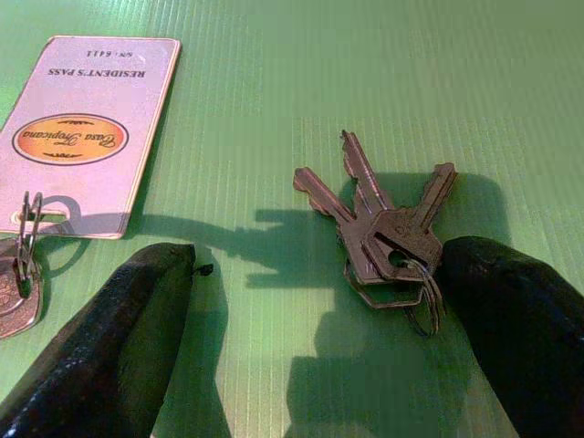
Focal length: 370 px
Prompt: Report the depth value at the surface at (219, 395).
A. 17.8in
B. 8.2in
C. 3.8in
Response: C

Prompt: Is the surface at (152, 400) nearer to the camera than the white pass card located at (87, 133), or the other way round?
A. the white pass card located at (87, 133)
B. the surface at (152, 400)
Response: B

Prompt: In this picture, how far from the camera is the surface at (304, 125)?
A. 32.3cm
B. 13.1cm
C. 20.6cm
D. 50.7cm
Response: B

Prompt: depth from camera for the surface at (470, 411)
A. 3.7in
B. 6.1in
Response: A

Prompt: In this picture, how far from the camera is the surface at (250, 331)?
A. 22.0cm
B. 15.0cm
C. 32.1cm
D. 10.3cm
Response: D

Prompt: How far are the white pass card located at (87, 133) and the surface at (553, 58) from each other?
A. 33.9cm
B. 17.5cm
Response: B

